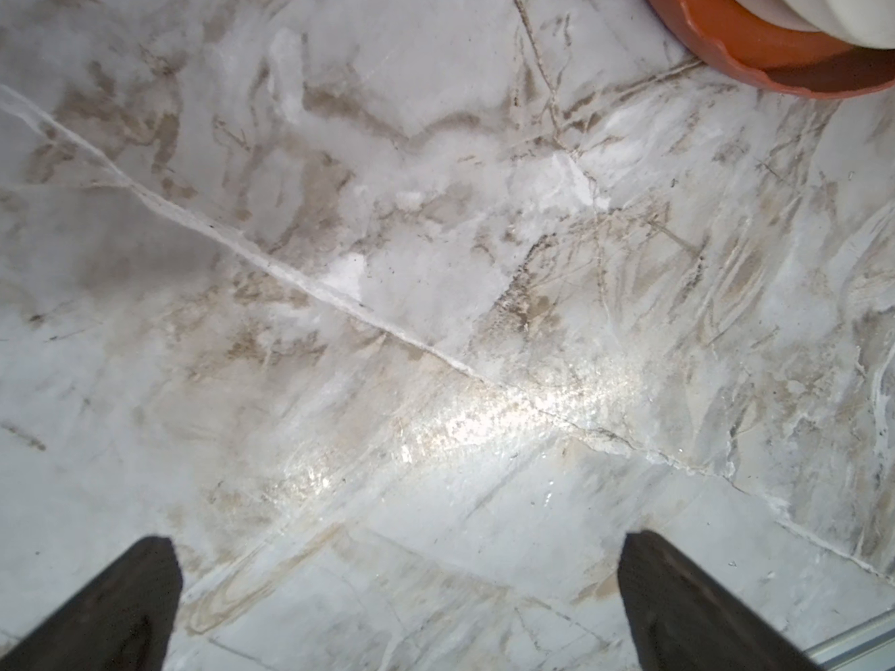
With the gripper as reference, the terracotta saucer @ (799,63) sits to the right.
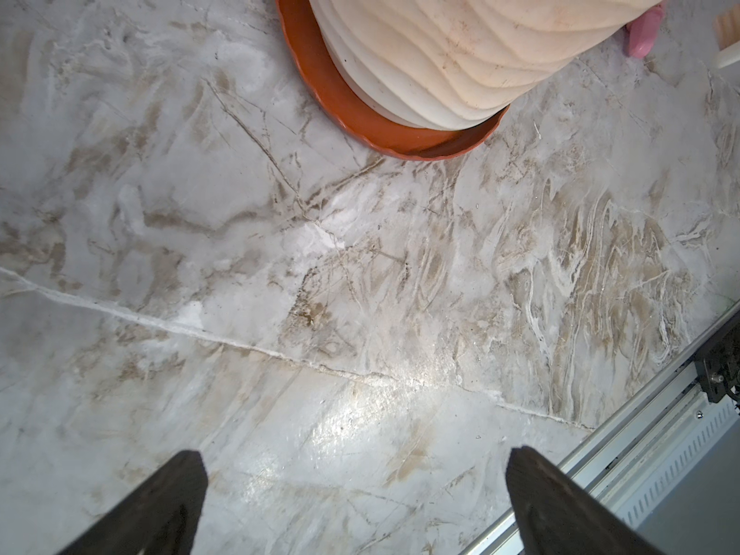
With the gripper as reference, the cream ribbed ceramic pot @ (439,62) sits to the right.
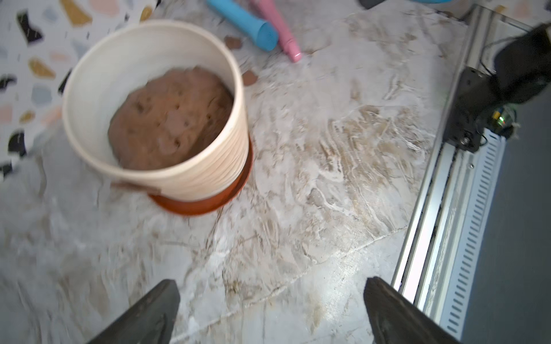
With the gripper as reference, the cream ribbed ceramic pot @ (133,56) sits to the left.
